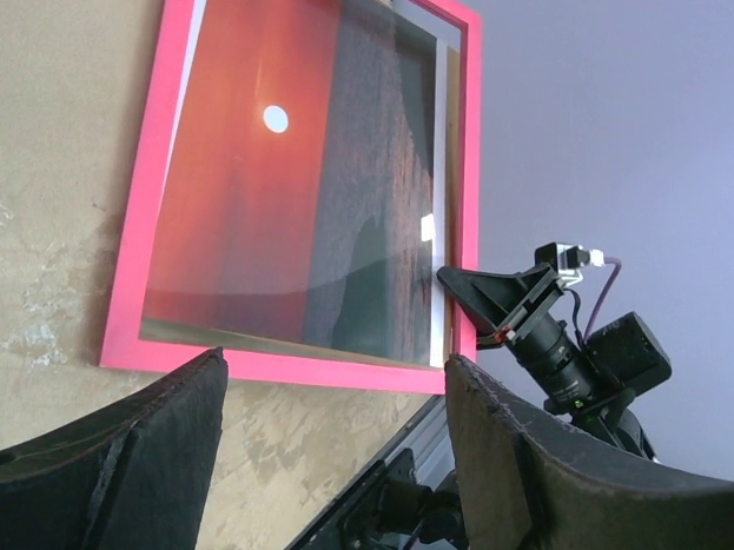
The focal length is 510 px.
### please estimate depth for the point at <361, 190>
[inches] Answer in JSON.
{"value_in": 19.4}

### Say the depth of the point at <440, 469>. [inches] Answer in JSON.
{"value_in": 33.5}

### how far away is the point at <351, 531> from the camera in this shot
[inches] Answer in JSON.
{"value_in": 23.3}

